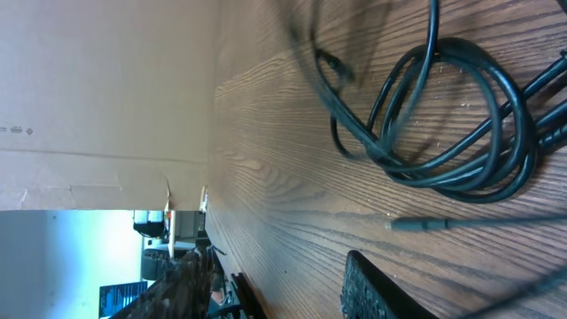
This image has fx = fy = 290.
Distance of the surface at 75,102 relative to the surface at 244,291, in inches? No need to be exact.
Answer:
roughly 26 inches
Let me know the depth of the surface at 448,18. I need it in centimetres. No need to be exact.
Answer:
roughly 17 centimetres
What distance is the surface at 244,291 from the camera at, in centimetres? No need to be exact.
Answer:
roughly 47 centimetres
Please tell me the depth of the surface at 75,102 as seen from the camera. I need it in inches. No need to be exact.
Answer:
roughly 29 inches
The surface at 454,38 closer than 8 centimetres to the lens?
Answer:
no
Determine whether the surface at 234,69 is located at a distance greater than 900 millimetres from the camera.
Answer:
no
